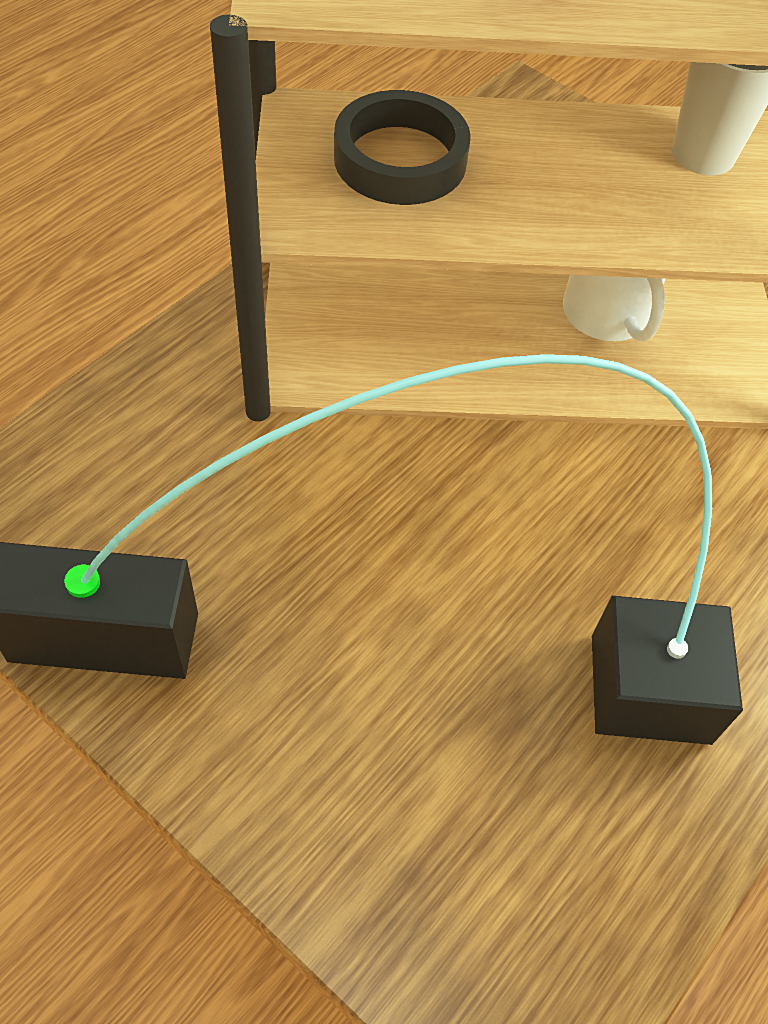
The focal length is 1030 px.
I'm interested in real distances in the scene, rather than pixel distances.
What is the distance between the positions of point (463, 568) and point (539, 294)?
0.290m

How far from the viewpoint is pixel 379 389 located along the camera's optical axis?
1.776 ft

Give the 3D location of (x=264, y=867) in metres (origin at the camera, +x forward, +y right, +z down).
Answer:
(0.647, -0.075, 0.223)

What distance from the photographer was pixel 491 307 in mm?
910

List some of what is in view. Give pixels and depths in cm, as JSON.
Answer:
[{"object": "cup", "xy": [718, 115], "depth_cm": 72.2}]

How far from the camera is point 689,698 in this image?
2.148 ft

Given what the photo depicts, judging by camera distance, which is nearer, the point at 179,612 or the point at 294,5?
the point at 294,5

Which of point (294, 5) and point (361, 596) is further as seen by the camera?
point (361, 596)

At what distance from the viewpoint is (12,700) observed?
1.397m

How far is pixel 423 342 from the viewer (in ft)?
2.898

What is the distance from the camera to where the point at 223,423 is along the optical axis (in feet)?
2.738

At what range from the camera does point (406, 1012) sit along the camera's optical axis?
60.7cm

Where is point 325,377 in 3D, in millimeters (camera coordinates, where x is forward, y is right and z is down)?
(856, -49, -112)

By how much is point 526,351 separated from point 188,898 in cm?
81.1

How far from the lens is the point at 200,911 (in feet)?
4.146

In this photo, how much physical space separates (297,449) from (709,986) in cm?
88.5

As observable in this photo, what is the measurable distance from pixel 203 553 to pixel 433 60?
1.796 metres

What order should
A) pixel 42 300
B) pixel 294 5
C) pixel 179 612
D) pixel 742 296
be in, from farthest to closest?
pixel 42 300 → pixel 742 296 → pixel 179 612 → pixel 294 5
